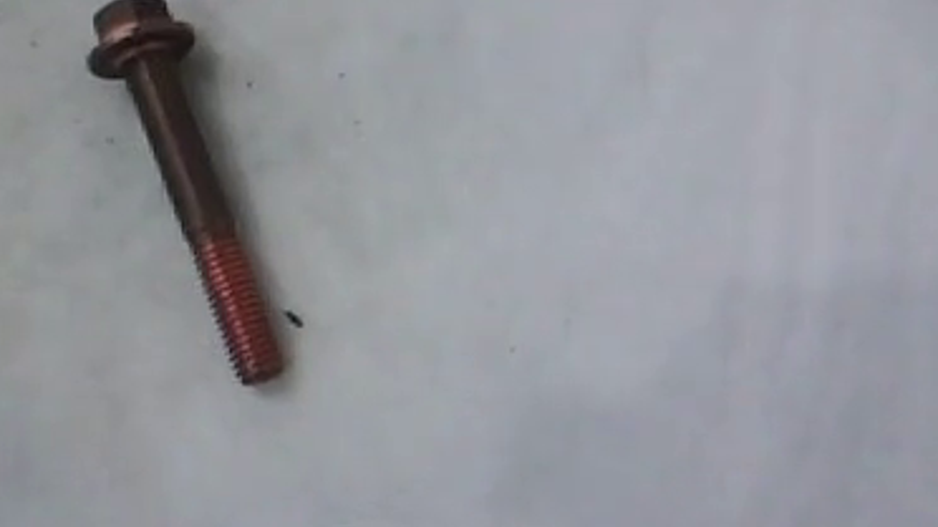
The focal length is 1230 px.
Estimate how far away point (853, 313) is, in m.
0.207
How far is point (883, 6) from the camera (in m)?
0.210
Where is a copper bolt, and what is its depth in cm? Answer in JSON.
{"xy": [142, 44], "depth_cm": 21.9}
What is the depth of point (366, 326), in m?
0.220
